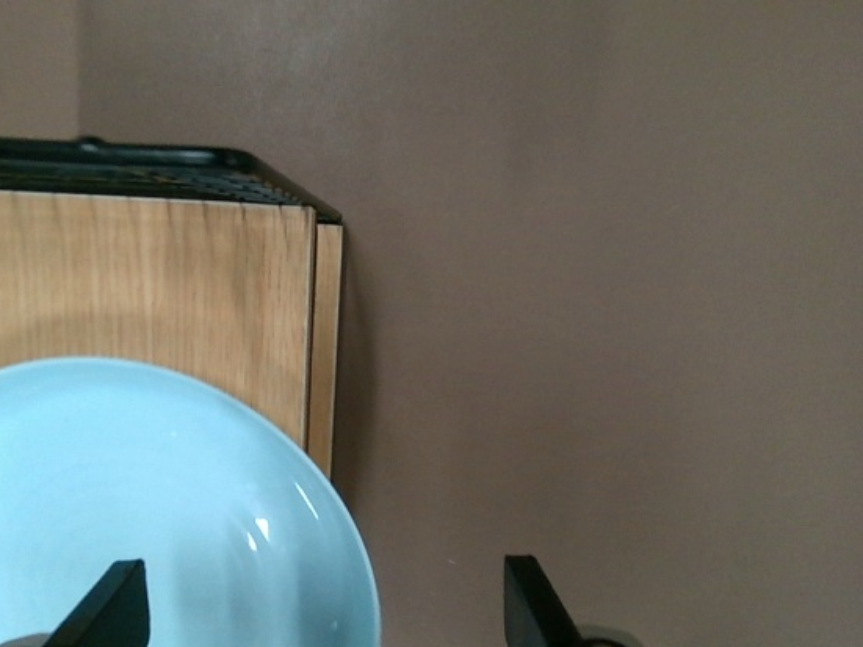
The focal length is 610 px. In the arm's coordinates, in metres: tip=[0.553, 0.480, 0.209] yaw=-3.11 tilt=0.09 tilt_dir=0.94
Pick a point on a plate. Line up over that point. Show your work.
Plate: pixel (97, 517)
Going straight down, the gripper lands at: (338, 506)
Gap right in the picture ~ -0.082 m
Gap up in the picture ~ -0.005 m
Picture right, in the arm's axes = (cos(yaw), sin(yaw)) = (cos(-3.11), sin(-3.11)) = (-1.000, -0.032)
Picture up, in the arm's axes = (-sin(yaw), cos(yaw)) = (0.032, -1.000)
Move = gap right * picture right + gap up * picture up = -0.082 * (-1.000, -0.032) + (-0.005) * (0.032, -1.000) = (0.082, 0.008) m
Goal = tip + move = (0.553, 0.480) + (0.082, 0.008) = (0.635, 0.488) m
Length of the move = sqrt(0.082**2 + 0.008**2) = 0.082 m
Already lined up (within 0.02 m)? 0.082 >= 0.02, so no
